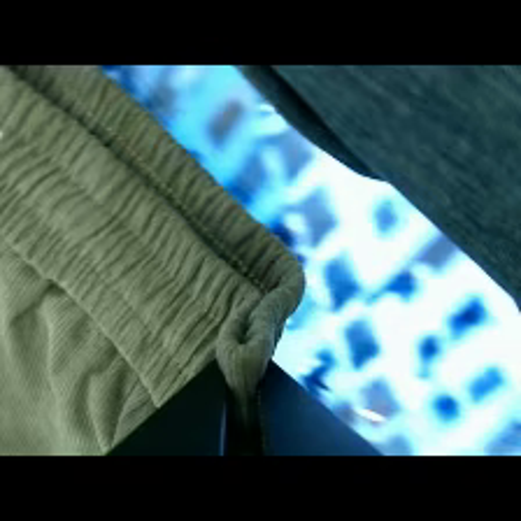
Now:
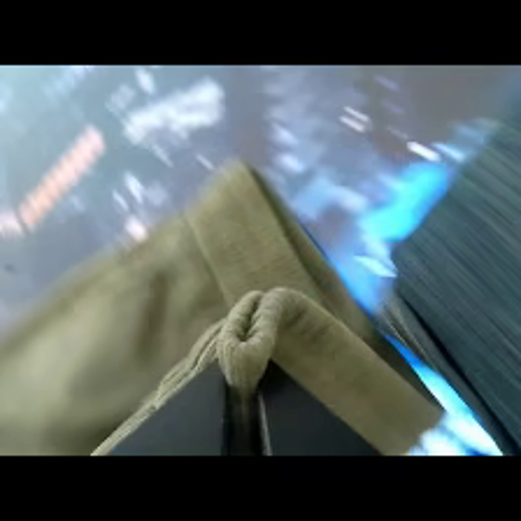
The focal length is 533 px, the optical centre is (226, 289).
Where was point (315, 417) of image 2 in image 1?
on the gripper
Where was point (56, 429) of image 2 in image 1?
out of view
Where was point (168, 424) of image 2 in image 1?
on the gripper
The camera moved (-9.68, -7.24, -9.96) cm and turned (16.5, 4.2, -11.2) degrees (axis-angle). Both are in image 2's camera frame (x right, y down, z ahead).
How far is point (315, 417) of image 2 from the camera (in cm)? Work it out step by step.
Match in image 1: it moves with the camera, so can't triangulate
Depth ≈ 13.9 cm
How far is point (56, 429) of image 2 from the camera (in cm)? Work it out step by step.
Match in image 1: out of view, so can't triangulate
Depth ≈ 37.5 cm
